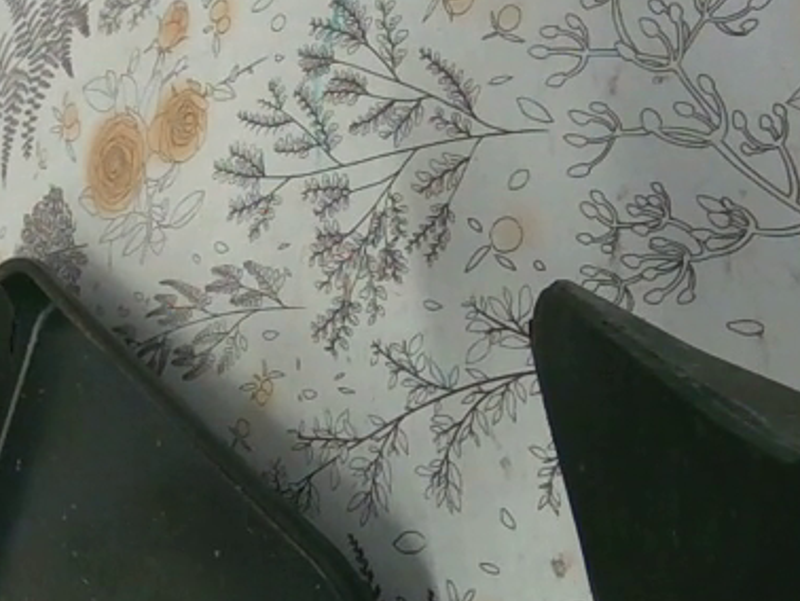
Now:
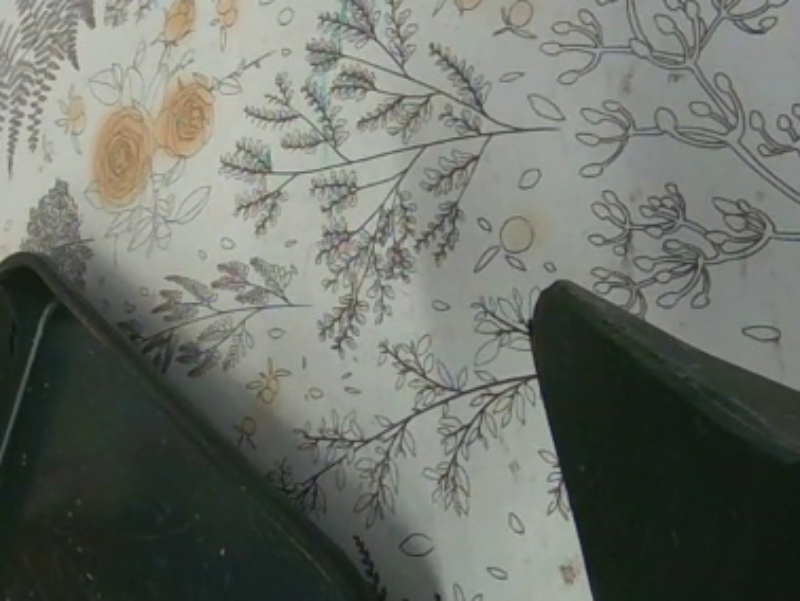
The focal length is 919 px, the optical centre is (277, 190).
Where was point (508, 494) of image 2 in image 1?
[500, 489]
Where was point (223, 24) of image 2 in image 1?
[216, 31]
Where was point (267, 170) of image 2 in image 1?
[260, 174]
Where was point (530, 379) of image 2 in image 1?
[520, 377]
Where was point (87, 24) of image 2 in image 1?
[82, 32]
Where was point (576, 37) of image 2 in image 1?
[564, 40]
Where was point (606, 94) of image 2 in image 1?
[593, 96]
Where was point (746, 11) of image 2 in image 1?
[727, 14]
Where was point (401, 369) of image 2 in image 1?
[393, 368]
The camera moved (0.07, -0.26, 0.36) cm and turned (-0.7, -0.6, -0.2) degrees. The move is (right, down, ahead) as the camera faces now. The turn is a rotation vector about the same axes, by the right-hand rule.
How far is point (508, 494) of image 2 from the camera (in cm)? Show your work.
In image 1: (500, 489)
Lens distortion: small
Corrected for the turn = (500, 489) rotated by (0.7, 0.6, 0.2) degrees = (508, 478)
Shift in y = 478 - 494 = -16 px
Pixels from centre = 478 - 190 = 288 px
Depth = (focal length · move down - pixels from centre · move ahead) / shift = (919 · (-0.26) - 288 · 0.36) / (-16) = (-238.94 - 103.68) / (-16) = -342.62 / (-16) = 21.4 cm
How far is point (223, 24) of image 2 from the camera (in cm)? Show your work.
In image 1: (216, 31)
Lens distortion: small
Corrected for the turn = (216, 31) rotated by (0.7, 0.6, 0.2) degrees = (226, 19)
Shift in y = 19 - 24 = -5 px, too small to triangulate
Depth ≈ 31.2 cm
